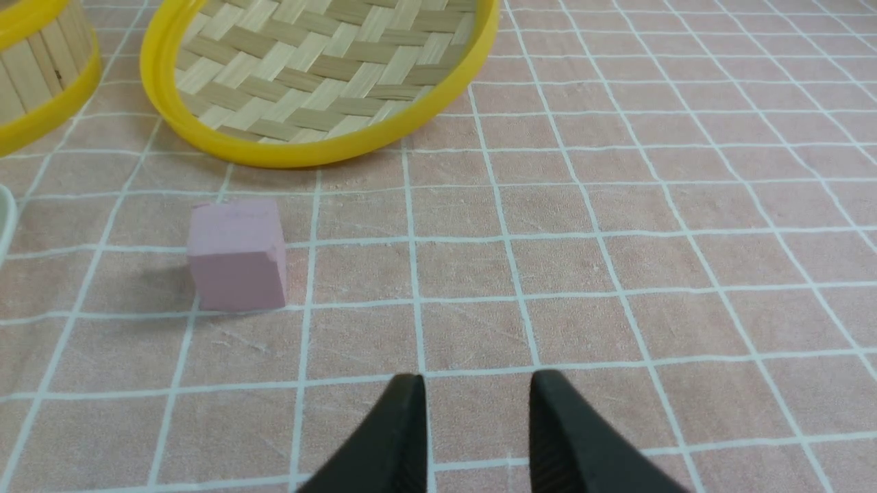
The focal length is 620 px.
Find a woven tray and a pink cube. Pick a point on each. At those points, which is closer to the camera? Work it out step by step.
Woven tray: pixel (299, 70), depth ≈ 39.0 cm
Pink cube: pixel (236, 248), depth ≈ 24.8 cm
Compare the depths: 24.8 < 39.0
Closer to the camera: pink cube
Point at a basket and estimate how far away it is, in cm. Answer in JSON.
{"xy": [50, 53], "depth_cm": 34.5}
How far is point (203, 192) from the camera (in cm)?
32.4
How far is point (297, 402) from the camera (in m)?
0.239
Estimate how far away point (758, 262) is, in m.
0.304
